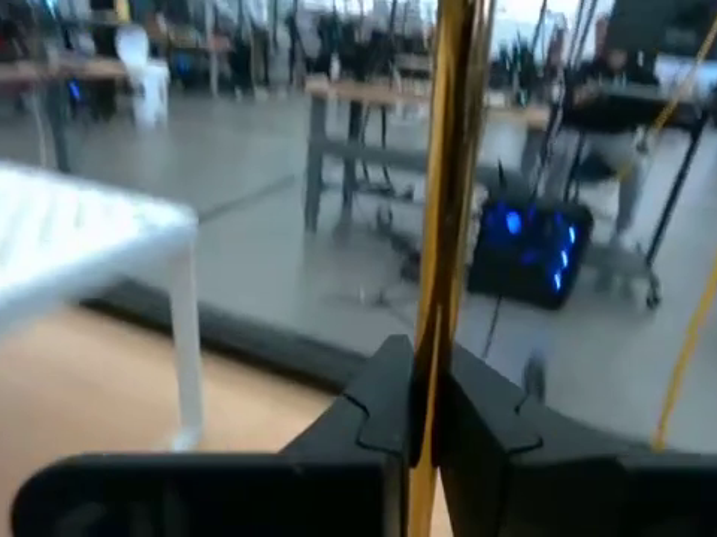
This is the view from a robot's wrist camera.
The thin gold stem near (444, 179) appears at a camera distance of 7cm.
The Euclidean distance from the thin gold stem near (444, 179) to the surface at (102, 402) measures 31cm.
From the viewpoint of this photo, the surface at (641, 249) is 263cm away.
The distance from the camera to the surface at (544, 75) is 240cm.
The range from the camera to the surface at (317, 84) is 244cm.
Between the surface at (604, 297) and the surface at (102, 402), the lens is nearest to the surface at (102, 402).
